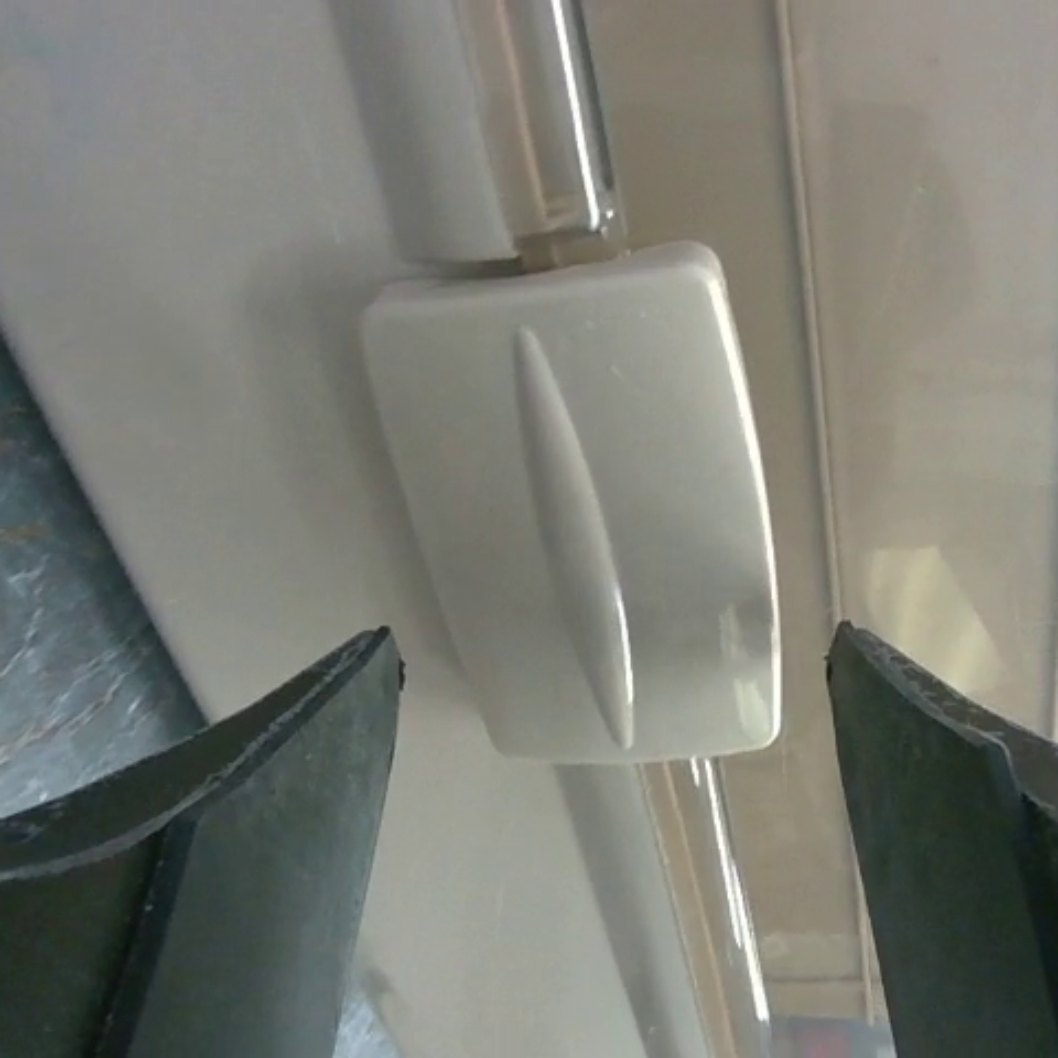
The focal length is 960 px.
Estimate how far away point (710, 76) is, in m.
0.138
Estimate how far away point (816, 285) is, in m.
0.152
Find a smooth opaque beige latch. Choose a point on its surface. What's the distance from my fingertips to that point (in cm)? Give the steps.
Where the fingertips would meet: pixel (615, 651), depth ~ 14.9 cm
Smooth opaque beige latch: pixel (580, 497), depth ~ 14.2 cm
Forward = object depth - fingertip depth = 14.2 - 14.9 = -0.7 cm
Right of the fingertips ~ -0.5 cm
Down from the fingertips ~ -2.4 cm
Straight-line distance = sqrt(forward**2 + right**2 + down**2) = sqrt((-0.7)**2 + (-0.5)**2 + (-2.4)**2) = 2.5 cm
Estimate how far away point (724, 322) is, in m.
0.130
